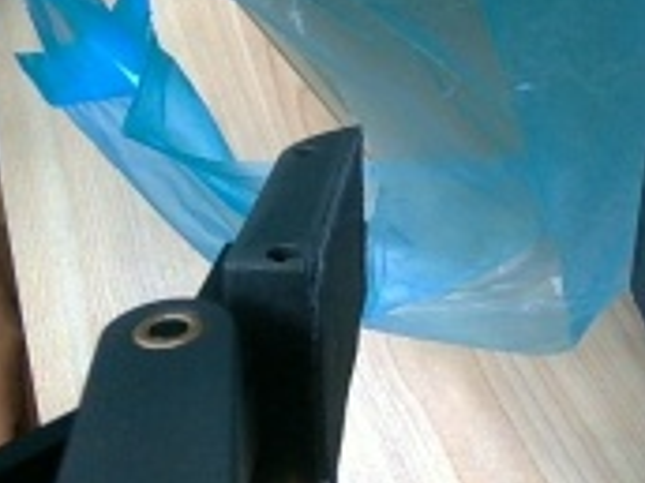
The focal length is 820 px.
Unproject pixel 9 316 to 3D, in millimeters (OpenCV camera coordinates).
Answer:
(-120, 28, 338)

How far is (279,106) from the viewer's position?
0.305 m

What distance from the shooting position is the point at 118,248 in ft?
0.996

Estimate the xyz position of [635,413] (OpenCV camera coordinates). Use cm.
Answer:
(8.4, 4.6, 21.5)

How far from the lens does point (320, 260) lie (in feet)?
0.253

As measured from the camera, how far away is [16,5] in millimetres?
392

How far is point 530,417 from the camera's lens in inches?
8.85

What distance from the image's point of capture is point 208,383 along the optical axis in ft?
0.215

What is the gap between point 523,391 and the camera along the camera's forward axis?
0.749 feet

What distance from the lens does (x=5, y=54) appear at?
0.380m

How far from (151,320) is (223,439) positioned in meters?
0.017

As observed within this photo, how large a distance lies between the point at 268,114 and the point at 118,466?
256mm

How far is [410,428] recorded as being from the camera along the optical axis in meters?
0.236

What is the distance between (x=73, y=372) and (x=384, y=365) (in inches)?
4.23

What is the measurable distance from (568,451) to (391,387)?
0.054 metres

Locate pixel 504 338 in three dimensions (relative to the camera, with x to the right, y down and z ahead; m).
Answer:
(0.051, 0.027, 0.224)
